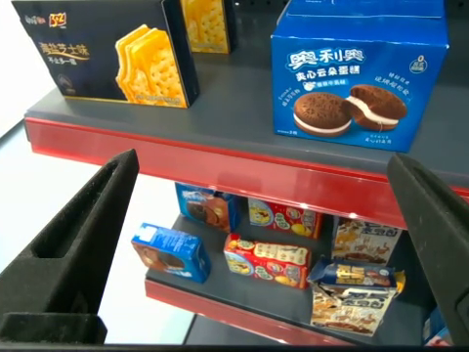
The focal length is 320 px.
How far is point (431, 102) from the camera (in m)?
0.296
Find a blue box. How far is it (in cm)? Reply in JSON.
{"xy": [360, 49], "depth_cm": 21.2}
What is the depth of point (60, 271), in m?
0.075
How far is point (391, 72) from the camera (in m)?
0.217
